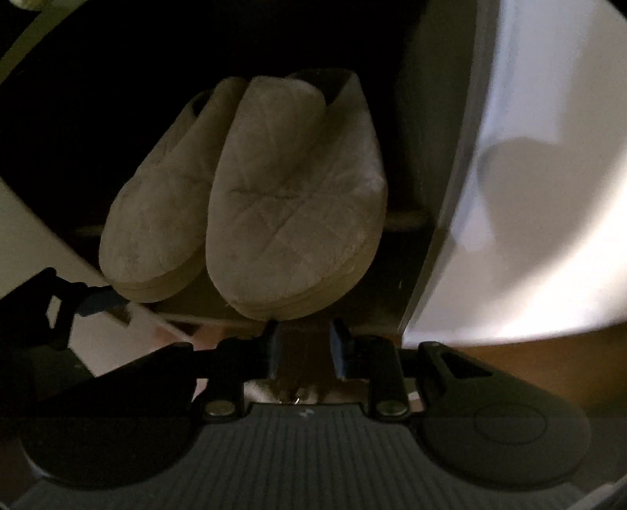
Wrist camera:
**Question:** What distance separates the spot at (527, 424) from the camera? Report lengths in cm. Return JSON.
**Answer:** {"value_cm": 4}

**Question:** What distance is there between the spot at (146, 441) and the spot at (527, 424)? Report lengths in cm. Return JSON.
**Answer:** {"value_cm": 8}

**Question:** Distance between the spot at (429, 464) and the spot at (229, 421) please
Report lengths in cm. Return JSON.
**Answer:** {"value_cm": 4}

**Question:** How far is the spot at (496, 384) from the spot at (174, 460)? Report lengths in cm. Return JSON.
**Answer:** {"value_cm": 7}

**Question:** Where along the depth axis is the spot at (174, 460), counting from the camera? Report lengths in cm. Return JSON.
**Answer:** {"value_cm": 4}

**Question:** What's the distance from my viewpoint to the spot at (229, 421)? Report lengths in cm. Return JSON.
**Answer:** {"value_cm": 5}

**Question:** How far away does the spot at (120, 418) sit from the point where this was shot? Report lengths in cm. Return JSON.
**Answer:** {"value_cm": 5}

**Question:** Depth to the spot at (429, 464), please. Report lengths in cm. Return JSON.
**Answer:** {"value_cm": 4}

